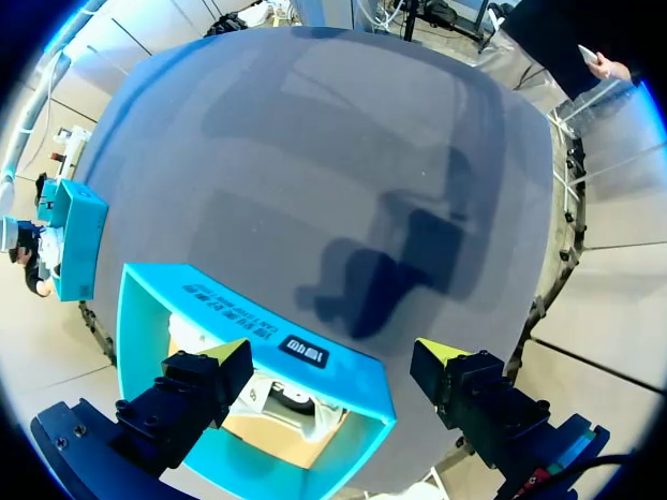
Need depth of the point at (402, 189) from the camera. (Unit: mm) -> About 319 mm.
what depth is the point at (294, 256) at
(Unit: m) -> About 0.327 m.
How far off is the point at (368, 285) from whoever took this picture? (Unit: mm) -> About 314 mm.
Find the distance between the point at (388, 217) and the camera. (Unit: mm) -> About 318 mm.
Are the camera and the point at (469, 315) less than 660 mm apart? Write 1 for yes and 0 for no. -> 1
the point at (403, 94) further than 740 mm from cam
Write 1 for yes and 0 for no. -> 0
